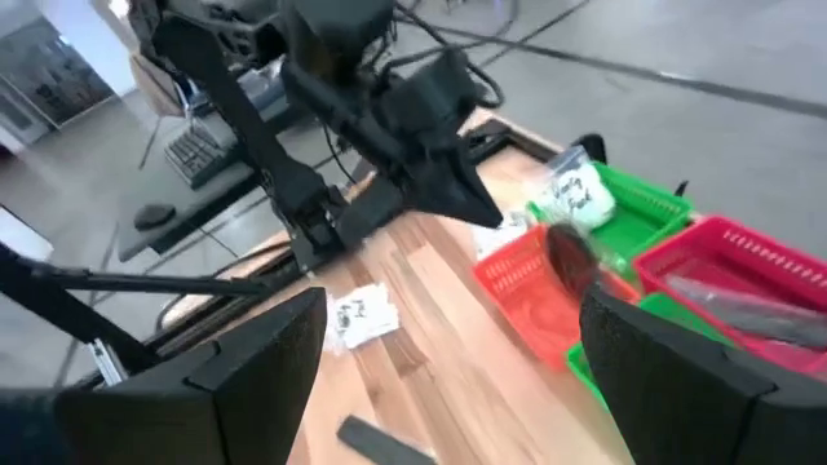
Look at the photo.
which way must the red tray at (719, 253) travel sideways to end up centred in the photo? left
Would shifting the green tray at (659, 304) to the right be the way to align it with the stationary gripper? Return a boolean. false
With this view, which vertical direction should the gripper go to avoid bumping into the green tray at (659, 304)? up
